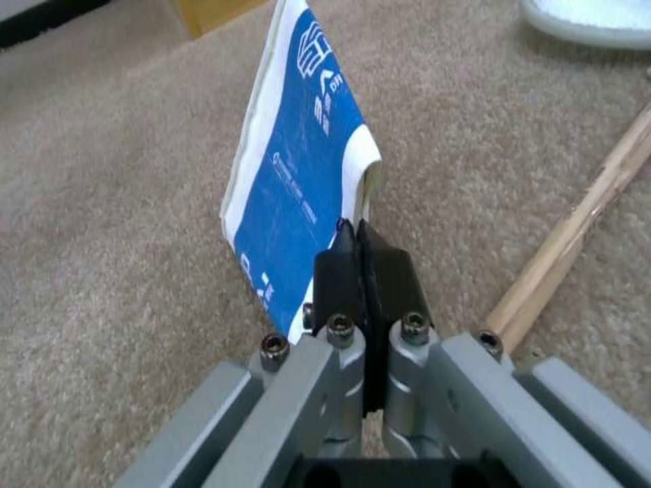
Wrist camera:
Is the wooden stick seen at <576, 230> or point <106, 233> the nearer one?

the wooden stick seen at <576, 230>

Depth of the blue-white paper cup seen at <298, 175> from the viewer? No need to be exact.

17cm

Report the depth value at point <133, 22>. No need to be exact.

68cm

Quick one: depth of point <606, 306>? No need to be exact.

15cm

